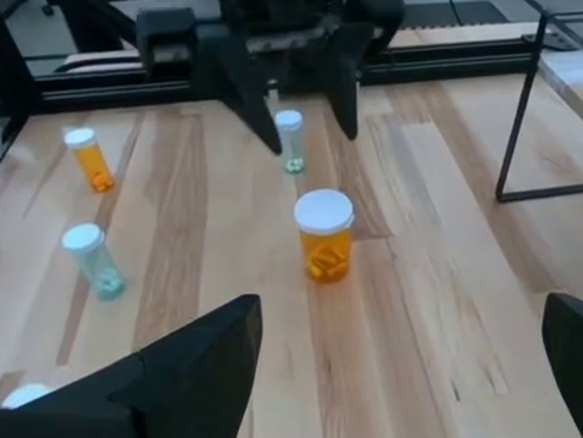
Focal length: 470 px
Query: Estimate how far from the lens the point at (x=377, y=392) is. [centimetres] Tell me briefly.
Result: The distance from the camera to the point at (x=377, y=392) is 31.2 centimetres.
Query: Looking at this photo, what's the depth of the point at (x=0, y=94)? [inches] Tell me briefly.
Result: The point at (x=0, y=94) is at a depth of 24.5 inches.
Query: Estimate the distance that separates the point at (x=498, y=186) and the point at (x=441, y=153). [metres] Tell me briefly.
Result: The real-world distance between the point at (x=498, y=186) and the point at (x=441, y=153) is approximately 0.094 metres.
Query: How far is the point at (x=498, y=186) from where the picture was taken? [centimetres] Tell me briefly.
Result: The point at (x=498, y=186) sits 43.3 centimetres from the camera.
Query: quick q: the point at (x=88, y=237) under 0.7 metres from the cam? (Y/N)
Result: Y
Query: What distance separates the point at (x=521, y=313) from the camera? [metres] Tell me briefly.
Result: Seen from the camera, the point at (x=521, y=313) lies at a depth of 0.342 metres.
